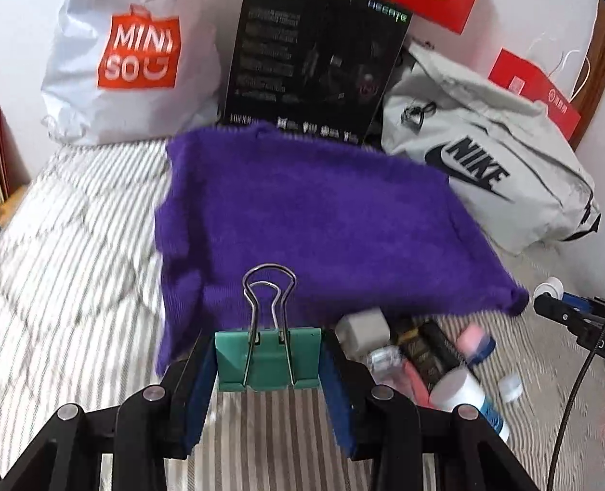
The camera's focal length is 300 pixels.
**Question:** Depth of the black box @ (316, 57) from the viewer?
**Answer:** 12.8 in

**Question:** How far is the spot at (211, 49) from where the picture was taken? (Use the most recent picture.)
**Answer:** 11.1 in

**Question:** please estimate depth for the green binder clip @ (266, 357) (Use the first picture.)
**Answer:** 4.3 in

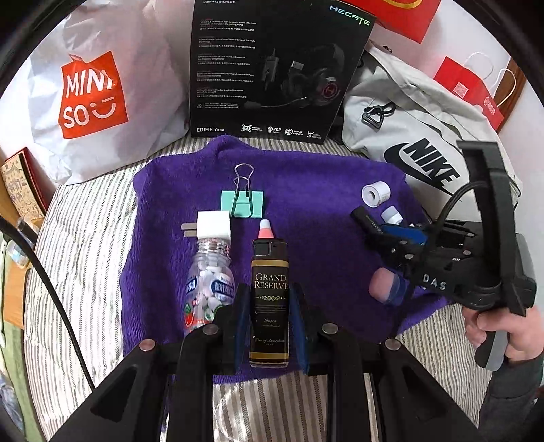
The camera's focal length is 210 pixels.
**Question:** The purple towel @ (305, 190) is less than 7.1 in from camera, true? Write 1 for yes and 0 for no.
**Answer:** 0

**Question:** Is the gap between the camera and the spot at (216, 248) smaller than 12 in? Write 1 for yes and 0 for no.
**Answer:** 1

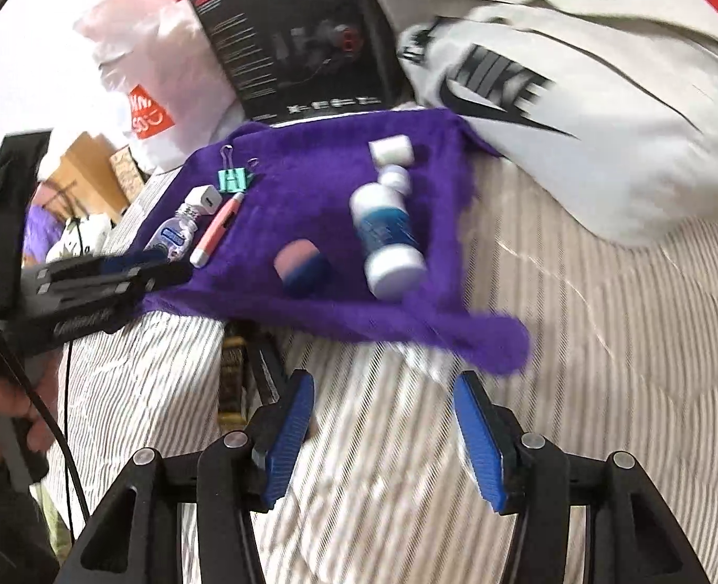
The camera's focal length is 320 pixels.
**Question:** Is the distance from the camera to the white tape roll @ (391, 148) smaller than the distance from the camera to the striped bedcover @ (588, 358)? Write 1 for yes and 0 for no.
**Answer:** 0

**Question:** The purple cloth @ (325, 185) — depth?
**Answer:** 11.3 in

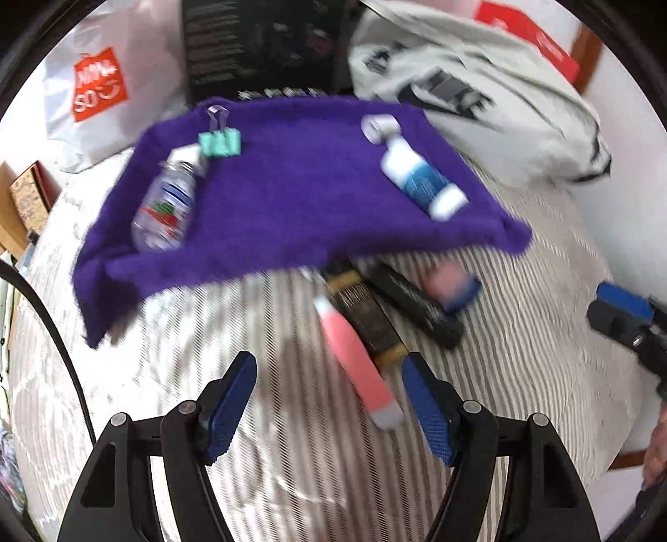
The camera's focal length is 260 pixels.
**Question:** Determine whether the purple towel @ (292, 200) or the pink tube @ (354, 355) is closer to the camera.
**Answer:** the pink tube

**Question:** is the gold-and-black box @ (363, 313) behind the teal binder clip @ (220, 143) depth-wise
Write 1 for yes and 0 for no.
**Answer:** 0

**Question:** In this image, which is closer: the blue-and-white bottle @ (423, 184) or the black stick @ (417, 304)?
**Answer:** the black stick

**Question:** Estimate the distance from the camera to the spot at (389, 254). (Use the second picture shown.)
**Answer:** 6.8 in

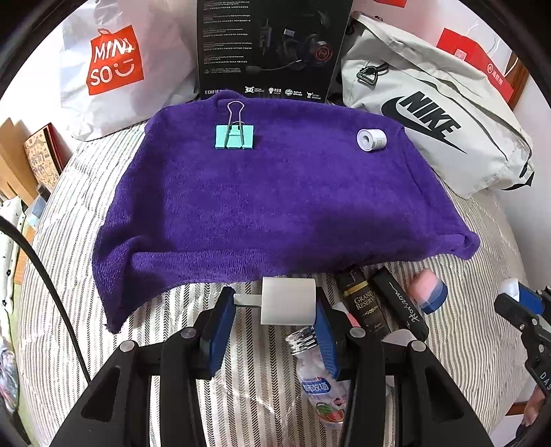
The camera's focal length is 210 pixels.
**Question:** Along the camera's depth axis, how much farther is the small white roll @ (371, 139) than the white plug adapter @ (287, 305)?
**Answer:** 4.8 in

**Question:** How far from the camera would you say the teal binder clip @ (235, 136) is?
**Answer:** 8.3 in

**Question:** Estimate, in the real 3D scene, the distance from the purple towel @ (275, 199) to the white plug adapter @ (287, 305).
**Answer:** 4.4 in

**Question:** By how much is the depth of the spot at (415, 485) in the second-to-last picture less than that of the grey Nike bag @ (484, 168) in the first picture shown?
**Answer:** 8.9 in

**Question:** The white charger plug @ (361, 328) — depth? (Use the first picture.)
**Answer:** 7.7 in

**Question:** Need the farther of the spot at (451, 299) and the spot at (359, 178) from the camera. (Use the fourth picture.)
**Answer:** the spot at (359, 178)

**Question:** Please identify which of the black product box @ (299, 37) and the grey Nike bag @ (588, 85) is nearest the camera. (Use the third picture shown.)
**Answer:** the grey Nike bag

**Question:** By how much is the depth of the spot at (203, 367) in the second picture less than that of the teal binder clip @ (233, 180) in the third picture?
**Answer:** 10.3 in

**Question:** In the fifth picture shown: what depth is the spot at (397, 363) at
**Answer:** 2.4 in

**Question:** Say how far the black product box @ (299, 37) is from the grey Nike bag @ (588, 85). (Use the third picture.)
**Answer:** 11.9 in

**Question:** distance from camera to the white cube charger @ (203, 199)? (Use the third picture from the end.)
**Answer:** 12.0 in

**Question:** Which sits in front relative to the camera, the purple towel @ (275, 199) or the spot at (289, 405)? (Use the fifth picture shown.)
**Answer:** the spot at (289, 405)

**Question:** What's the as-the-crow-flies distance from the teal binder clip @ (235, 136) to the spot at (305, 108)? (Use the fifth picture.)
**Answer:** 4.1 in

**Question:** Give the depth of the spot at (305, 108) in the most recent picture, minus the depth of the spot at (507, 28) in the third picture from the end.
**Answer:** 2.8 in

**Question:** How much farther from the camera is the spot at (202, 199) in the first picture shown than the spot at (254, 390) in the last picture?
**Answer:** 5.7 in

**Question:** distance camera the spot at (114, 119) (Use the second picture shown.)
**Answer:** 5.6 in

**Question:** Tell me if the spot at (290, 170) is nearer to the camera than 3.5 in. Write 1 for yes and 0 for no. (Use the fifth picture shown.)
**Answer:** 0

